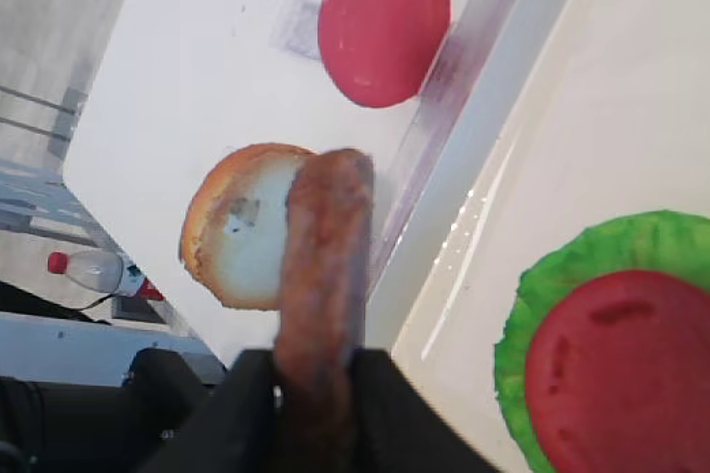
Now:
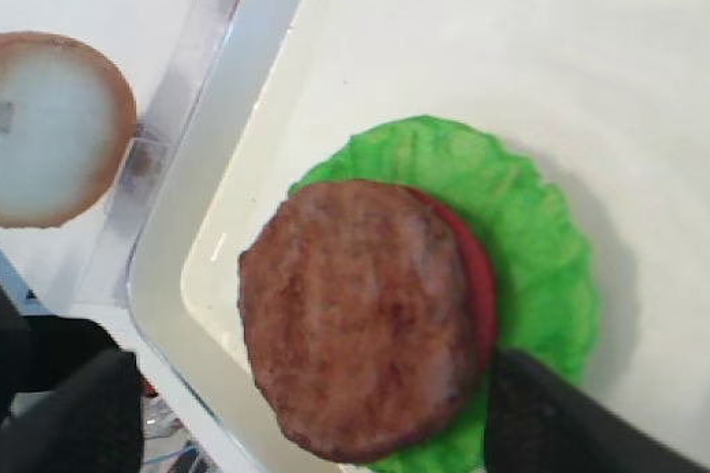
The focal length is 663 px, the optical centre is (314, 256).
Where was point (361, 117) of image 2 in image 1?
[580, 214]
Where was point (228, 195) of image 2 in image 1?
[437, 283]
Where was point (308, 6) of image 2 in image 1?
[521, 119]
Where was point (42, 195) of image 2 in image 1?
[269, 280]
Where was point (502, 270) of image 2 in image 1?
out of view
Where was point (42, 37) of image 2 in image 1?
[287, 148]
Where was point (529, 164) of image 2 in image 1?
out of view
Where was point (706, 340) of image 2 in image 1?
out of view
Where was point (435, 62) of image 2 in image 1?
[659, 165]
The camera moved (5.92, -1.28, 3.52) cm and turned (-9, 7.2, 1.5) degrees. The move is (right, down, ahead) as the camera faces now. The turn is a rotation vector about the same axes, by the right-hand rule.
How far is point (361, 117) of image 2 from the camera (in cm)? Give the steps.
Match in image 1: (580, 214)
Lens distortion: small
With the camera's turn undone = (580, 214) rotated by (9, -7.2, -1.5) degrees = (490, 106)
Parallax in x = 490 - 361 = 129 px
Pixels from centre = 490 - 314 = 176 px
Depth = (focal length * move right - pixels from centre * move ahead) / parallax = (663 * 5.92 - 176 * 3.52) / 129 = (3924.96 - 619.52) / 129 = 3305.44 / 129 = 25.6 cm
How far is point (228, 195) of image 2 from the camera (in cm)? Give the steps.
Match in image 1: (437, 283)
Lens distortion: small
With the camera's turn undone = (437, 283) rotated by (9, -7.2, -1.5) degrees = (352, 177)
Parallax in x = 352 - 228 = 124 px
Pixels from centre = 352 - 314 = 38 px
Depth = (focal length * move right - pixels from centre * move ahead) / parallax = (663 * 5.92 - 38 * 3.52) / 124 = (3924.96 - 133.76) / 124 = 3791.2 / 124 = 30.6 cm
